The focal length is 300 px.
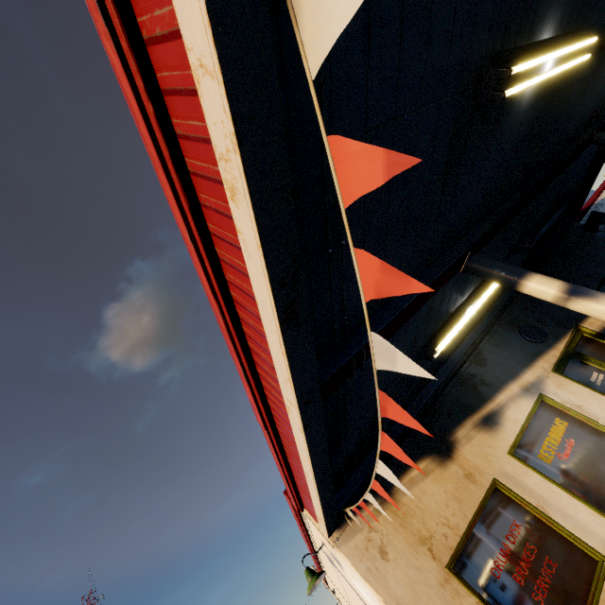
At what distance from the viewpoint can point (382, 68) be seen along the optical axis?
189 cm

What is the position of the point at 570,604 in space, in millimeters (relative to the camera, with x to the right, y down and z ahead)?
(3689, 4158, 4164)

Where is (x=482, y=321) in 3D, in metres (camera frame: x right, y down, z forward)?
(4.68, 0.50, 7.87)

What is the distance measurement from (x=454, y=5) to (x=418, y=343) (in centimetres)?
401

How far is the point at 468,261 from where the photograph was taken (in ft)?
13.4

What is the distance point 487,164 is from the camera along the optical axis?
12.4ft

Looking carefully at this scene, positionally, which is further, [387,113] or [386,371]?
[386,371]

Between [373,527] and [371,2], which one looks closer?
[371,2]

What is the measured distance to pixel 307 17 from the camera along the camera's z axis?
3.21 feet

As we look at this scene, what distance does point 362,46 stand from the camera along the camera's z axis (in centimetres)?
172

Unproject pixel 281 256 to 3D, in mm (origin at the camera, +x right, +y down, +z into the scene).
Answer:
(-109, -234, 1546)

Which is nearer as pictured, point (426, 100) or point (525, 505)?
point (426, 100)

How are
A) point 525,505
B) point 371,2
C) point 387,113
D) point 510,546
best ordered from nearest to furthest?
point 371,2 < point 387,113 < point 510,546 < point 525,505

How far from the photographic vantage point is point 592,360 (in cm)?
696

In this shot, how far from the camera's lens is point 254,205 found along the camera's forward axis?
1310 millimetres

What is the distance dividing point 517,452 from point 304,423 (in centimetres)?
540

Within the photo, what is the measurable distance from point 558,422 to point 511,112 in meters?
5.83

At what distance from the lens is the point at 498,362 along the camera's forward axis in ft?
23.4

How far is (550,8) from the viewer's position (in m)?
3.17

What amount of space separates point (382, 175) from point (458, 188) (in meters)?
2.94

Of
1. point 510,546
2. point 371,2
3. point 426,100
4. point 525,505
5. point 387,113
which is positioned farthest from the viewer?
point 525,505

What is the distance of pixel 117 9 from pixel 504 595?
23.4 ft

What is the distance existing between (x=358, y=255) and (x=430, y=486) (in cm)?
565
